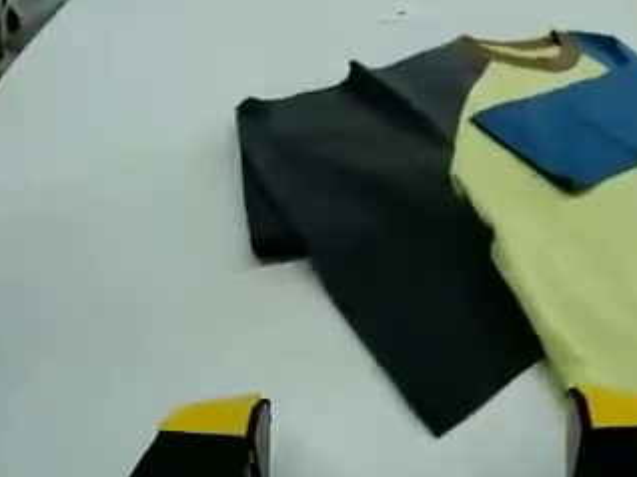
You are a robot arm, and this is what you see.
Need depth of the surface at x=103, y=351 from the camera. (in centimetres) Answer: 17.1 centimetres
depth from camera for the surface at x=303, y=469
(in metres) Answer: 0.137 metres
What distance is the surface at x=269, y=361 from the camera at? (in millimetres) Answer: 166 millimetres
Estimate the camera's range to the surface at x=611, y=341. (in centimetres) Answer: 15.0 centimetres
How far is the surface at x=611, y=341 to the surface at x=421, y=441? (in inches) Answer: 3.8 inches
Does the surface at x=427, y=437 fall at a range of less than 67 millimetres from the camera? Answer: nope
